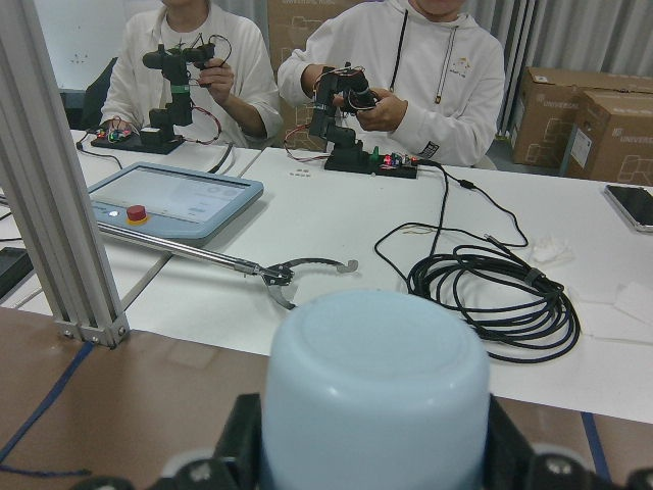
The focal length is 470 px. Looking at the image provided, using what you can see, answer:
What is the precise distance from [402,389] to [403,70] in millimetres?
1284

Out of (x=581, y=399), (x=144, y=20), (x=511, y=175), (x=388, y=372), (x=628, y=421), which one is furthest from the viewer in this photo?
(x=144, y=20)

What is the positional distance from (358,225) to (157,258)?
337 mm

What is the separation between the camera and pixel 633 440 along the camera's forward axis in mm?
402

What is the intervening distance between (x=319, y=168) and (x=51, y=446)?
2.442ft

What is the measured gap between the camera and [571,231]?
0.82m

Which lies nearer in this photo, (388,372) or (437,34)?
(388,372)

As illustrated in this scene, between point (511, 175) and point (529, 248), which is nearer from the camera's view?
point (529, 248)

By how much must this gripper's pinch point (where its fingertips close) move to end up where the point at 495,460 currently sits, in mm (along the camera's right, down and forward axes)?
(33, 1, -32)

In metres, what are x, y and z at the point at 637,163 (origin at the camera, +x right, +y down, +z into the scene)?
(1.480, -0.389, 2.267)

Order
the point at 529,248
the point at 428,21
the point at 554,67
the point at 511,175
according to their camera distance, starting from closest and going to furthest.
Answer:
the point at 529,248 → the point at 511,175 → the point at 428,21 → the point at 554,67

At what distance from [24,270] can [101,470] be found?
438 mm

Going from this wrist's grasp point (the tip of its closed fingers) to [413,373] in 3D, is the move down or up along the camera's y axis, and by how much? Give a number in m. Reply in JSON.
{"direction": "up", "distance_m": 0.028}

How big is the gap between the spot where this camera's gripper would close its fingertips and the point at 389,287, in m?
0.54

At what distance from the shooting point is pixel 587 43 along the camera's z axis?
9.169 feet

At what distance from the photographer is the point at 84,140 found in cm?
112.9

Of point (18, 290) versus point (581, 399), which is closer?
point (581, 399)

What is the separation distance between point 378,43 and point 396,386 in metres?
1.33

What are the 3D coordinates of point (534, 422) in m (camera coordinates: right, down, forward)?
(0.181, 0.156, 0.417)

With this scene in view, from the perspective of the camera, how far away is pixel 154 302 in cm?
65.6

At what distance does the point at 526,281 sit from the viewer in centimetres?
69.4

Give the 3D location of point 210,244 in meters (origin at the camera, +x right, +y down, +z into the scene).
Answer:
(-0.193, -0.001, 0.775)

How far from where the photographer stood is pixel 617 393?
0.54 metres

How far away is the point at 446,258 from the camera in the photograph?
0.73m

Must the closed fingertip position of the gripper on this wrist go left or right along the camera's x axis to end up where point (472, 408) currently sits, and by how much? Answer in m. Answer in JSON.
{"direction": "right", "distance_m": 0.022}

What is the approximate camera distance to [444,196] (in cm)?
92.5

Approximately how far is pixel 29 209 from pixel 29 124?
0.08 metres
